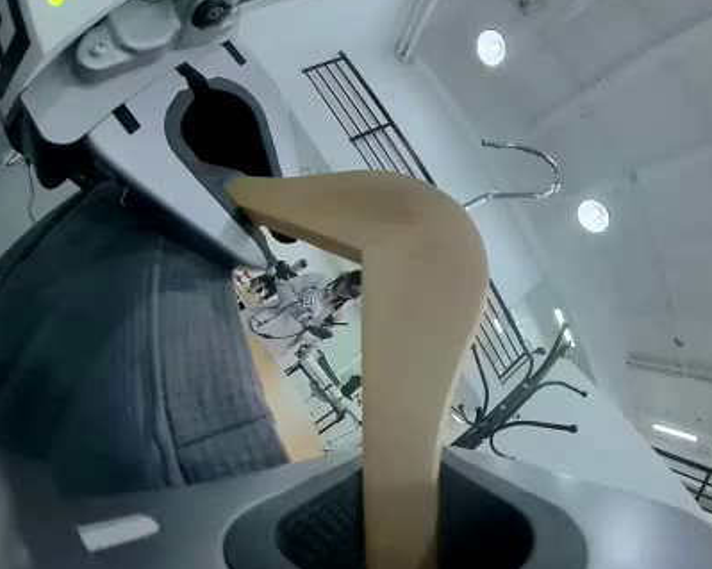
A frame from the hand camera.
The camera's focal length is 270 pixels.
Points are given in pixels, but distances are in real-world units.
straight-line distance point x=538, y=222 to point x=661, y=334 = 3.13 m
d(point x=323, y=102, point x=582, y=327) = 6.44 m
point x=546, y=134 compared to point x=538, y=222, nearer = Point x=546, y=134
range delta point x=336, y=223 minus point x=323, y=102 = -4.30 m
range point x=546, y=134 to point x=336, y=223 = 5.10 m
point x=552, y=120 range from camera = 3.26 m
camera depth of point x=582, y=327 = 4.08 m
